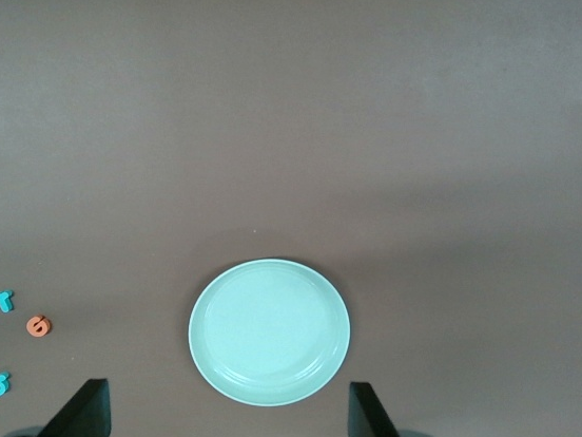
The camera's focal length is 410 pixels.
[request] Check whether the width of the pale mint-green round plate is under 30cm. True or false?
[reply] True.
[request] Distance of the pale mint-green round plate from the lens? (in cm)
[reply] I'd say 51.9cm.
